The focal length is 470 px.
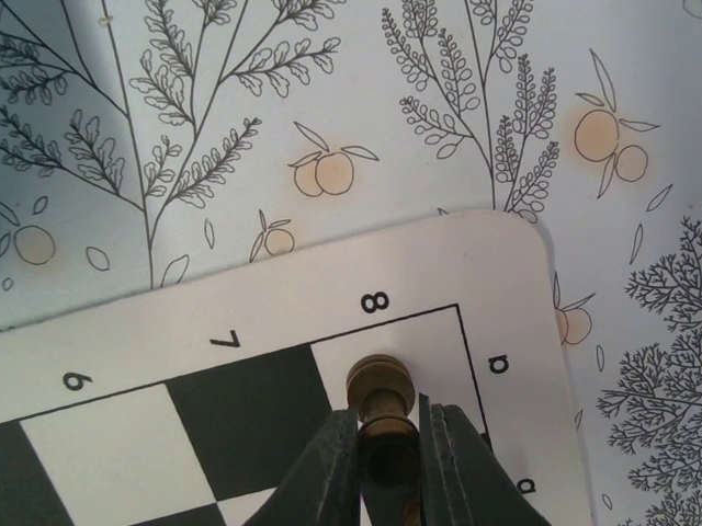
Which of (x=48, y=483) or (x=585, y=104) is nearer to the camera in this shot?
(x=585, y=104)

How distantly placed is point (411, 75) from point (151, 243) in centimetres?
6.9

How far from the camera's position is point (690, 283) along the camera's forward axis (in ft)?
0.365

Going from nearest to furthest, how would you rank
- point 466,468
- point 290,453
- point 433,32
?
1. point 466,468
2. point 433,32
3. point 290,453

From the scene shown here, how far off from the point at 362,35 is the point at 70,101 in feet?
0.208

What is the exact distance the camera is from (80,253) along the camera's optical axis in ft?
0.366

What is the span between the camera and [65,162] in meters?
0.107

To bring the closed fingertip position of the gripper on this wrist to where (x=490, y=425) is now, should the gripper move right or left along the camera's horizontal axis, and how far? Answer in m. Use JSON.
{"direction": "right", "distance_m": 0.027}

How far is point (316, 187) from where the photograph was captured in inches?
4.22

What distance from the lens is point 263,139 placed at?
10.5 centimetres

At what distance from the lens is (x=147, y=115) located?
0.342ft

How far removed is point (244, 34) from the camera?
10.0 cm

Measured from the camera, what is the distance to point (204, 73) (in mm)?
102

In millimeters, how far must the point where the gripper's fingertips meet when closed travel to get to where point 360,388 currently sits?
17

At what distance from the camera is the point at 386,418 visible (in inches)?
3.61

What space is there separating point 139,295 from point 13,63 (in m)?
0.054

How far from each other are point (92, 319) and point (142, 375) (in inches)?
0.68

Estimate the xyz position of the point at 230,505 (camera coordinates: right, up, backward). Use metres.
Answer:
(-0.032, -0.064, -0.126)

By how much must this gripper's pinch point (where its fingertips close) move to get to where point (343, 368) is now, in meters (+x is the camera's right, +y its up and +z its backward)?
(-0.011, 0.009, -0.022)

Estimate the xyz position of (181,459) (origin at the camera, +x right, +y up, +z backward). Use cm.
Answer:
(-4.3, -5.0, -12.3)

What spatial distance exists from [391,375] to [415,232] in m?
0.034

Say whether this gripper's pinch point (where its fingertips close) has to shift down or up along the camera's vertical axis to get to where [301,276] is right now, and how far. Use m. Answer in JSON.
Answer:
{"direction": "up", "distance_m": 0.032}

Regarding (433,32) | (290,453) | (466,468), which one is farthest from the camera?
(290,453)

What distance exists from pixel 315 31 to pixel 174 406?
0.093 meters

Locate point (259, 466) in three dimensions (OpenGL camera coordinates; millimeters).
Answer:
(-23, -53, -123)

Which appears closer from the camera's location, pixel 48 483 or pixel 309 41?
pixel 309 41
